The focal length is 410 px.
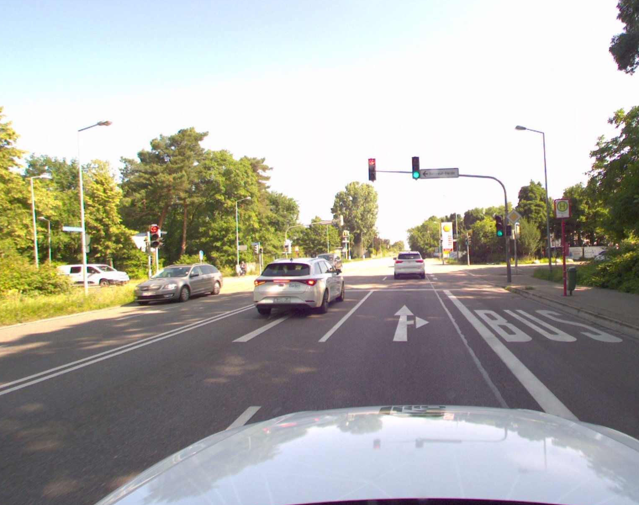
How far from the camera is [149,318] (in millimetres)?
12205

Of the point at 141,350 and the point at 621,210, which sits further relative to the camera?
the point at 621,210

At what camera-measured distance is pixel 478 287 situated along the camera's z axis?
54.4 ft

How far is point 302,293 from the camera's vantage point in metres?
10.1

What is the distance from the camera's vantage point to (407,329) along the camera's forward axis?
797 centimetres

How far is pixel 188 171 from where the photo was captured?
162ft

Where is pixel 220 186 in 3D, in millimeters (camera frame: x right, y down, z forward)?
(-10664, -7574, 50765)

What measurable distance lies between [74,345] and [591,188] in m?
32.2

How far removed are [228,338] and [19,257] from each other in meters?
19.9

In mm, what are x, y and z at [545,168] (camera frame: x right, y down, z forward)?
(12710, -4667, 20798)

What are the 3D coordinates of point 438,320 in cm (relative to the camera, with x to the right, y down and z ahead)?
(271, 150, 881)

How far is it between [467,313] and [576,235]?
41521 mm

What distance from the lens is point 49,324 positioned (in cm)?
1287

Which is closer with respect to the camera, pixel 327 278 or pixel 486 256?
pixel 327 278

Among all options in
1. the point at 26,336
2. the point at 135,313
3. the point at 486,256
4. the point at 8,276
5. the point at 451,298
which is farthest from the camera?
the point at 486,256

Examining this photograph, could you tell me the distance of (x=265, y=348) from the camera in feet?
23.1

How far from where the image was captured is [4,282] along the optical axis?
20.1 metres

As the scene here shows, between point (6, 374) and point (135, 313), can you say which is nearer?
point (6, 374)

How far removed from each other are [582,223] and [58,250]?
57871 millimetres

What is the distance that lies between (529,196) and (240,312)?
46090 millimetres

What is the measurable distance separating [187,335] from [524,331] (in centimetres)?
651

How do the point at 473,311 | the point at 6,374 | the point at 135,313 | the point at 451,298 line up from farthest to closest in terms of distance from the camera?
the point at 135,313
the point at 451,298
the point at 473,311
the point at 6,374

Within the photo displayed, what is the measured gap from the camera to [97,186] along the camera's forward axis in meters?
44.0
